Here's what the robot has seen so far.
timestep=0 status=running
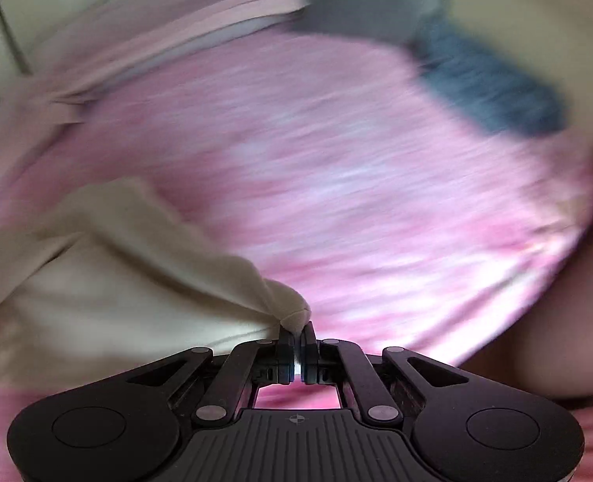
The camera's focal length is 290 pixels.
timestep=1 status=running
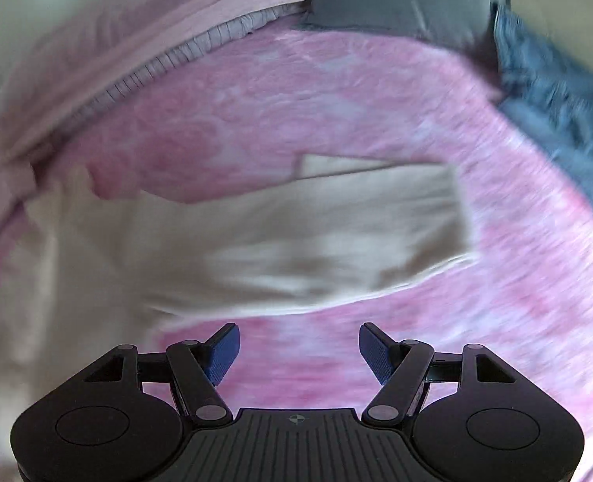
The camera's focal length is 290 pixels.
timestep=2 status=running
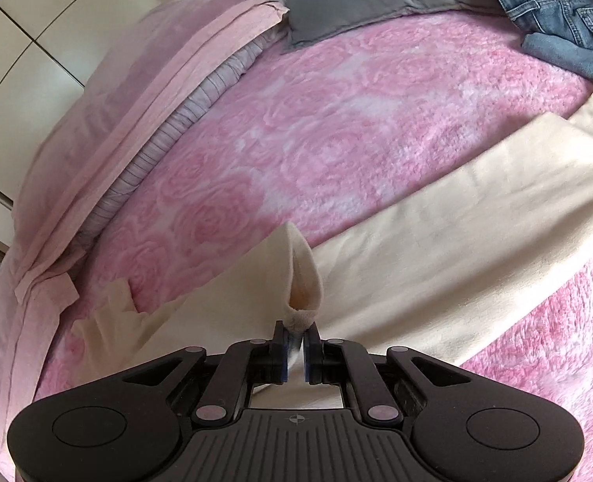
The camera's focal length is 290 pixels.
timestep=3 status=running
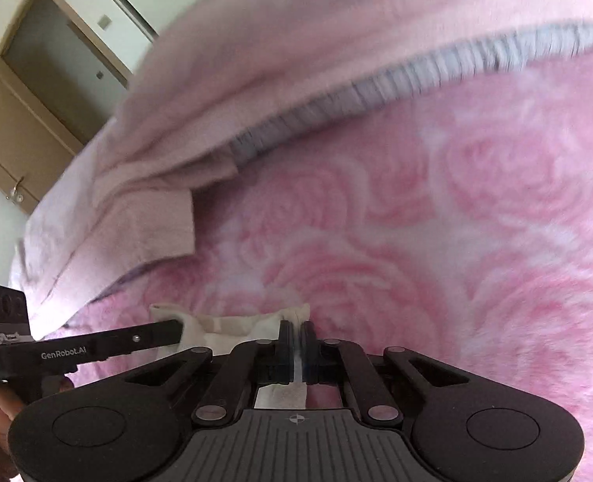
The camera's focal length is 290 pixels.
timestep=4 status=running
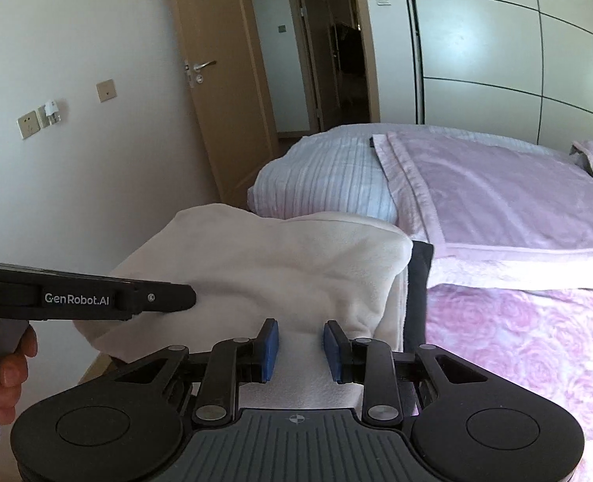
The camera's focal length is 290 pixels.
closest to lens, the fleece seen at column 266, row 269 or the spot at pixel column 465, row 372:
The spot at pixel column 465, row 372
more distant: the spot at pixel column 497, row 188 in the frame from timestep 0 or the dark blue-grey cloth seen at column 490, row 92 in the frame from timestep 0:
The dark blue-grey cloth seen at column 490, row 92 in the frame from timestep 0
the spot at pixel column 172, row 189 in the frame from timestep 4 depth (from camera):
142.8 cm
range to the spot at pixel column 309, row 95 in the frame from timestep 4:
295.2 cm
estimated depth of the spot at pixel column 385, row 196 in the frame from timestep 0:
31.7 cm
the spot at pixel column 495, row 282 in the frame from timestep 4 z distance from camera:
45.1 cm
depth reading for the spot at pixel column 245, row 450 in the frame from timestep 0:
4.5 cm
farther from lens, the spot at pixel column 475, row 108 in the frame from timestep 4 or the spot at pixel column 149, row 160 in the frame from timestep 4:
The spot at pixel column 475, row 108 in the frame from timestep 4
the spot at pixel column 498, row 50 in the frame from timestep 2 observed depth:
24.2 cm
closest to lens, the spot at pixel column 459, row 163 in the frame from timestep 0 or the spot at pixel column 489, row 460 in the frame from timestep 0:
The spot at pixel column 489, row 460 in the frame from timestep 0
